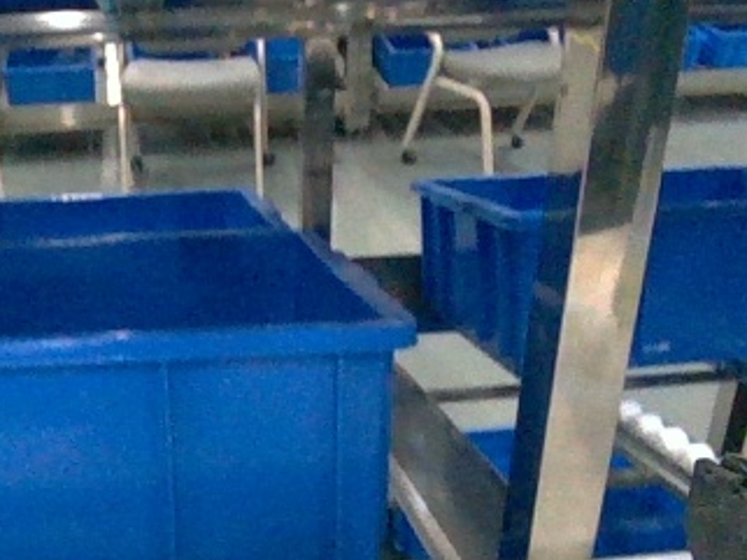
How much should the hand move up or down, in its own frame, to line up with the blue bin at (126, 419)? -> down by 26.8 centimeters
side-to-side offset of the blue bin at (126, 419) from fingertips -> left by 6.8 centimeters
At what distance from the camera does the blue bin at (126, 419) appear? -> 53.7 centimeters
